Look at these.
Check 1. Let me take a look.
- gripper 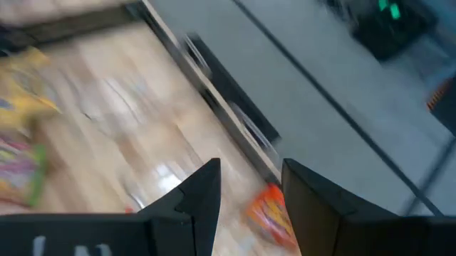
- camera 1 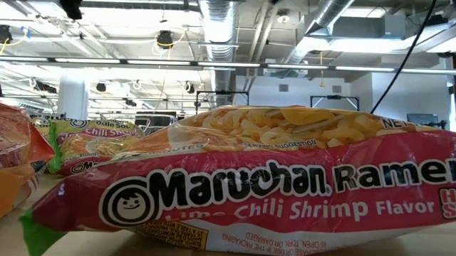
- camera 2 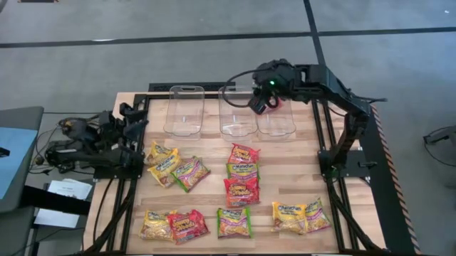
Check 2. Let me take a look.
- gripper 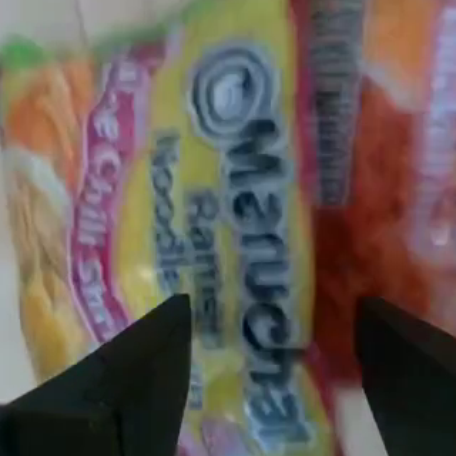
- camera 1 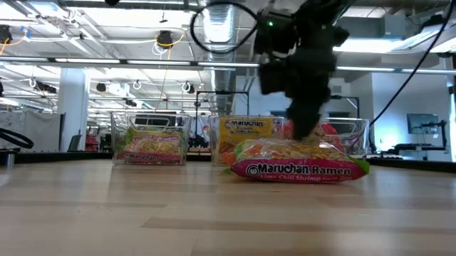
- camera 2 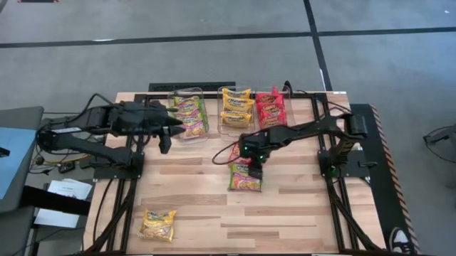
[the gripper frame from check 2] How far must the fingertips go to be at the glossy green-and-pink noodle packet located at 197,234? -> approximately 26 mm
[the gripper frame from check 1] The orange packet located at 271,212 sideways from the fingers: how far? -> right 68 mm
